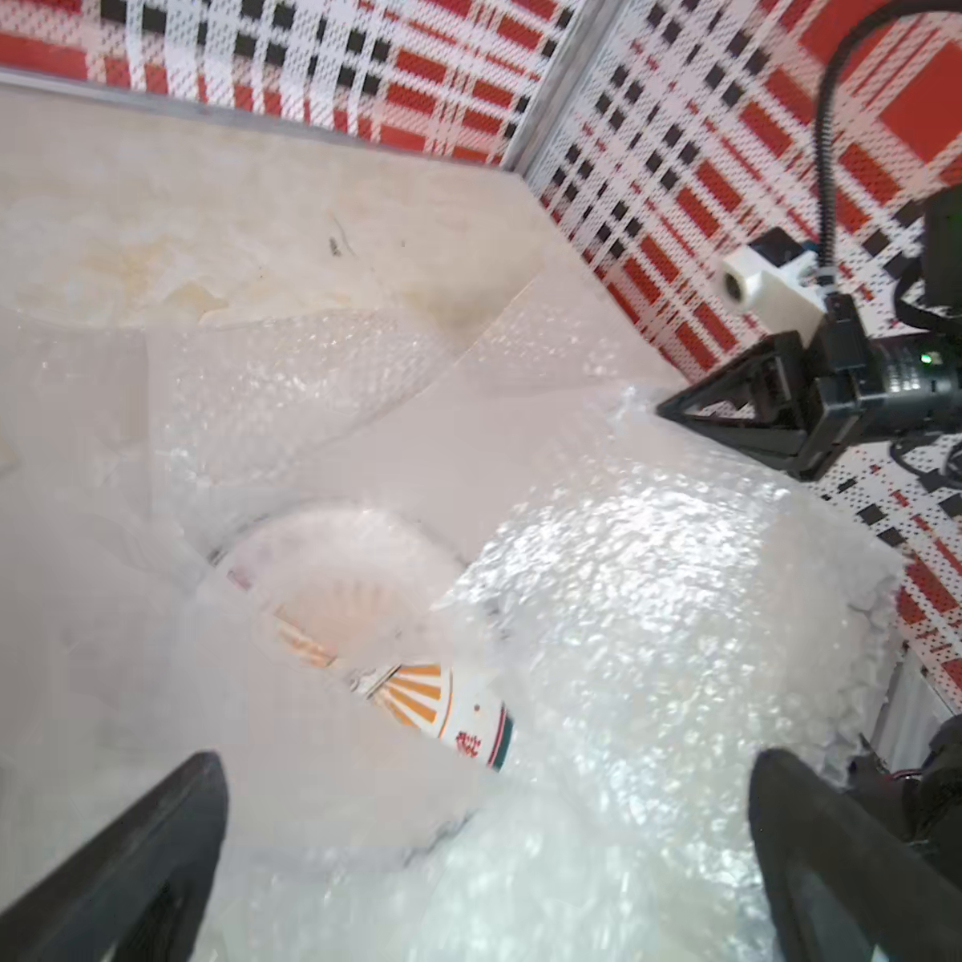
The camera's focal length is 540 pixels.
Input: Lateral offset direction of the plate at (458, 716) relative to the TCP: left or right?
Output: left
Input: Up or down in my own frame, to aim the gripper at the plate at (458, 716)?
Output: down
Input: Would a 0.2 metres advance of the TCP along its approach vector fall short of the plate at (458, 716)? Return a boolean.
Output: false
